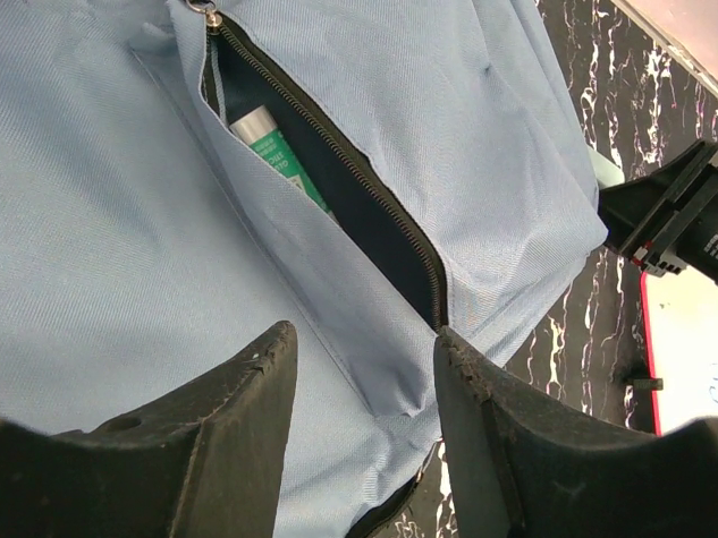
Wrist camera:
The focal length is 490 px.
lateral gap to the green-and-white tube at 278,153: 4.0 centimeters left
